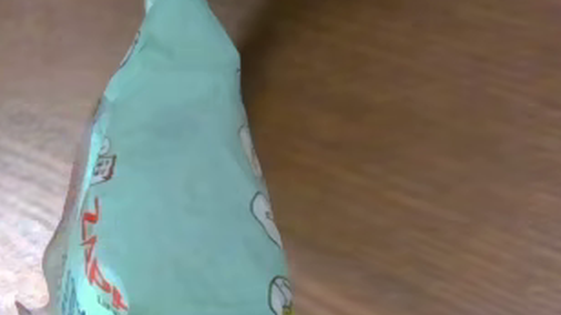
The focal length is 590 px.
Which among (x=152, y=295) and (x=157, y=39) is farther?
(x=157, y=39)

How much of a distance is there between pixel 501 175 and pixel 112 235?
9.6 cm

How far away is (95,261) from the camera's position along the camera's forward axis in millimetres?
98

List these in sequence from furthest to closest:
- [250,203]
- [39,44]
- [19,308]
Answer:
1. [19,308]
2. [39,44]
3. [250,203]

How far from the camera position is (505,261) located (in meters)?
0.153

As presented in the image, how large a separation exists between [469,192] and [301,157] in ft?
0.143

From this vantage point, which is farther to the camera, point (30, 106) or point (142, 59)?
point (30, 106)

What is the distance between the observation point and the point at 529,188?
14.9 centimetres

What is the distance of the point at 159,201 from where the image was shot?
10.5 cm

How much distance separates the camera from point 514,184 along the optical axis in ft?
0.492

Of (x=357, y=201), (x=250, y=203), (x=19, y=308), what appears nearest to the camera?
(x=250, y=203)

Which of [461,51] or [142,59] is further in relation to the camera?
[461,51]

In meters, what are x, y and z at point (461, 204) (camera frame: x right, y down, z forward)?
(0.044, 0.012, 0.155)

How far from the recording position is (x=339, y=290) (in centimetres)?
17.1

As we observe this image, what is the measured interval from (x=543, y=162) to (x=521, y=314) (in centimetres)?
3.7

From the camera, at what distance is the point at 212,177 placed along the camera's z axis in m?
0.113

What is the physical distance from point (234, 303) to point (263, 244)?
1.4 cm

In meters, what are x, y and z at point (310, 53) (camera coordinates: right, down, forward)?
(0.007, -0.028, 0.165)

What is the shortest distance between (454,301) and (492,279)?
0.036 ft

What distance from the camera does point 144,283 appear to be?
0.094 m

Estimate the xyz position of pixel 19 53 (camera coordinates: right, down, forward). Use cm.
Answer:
(-9.6, -3.9, 20.7)

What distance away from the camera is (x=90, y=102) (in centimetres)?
19.7

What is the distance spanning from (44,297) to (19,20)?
107mm
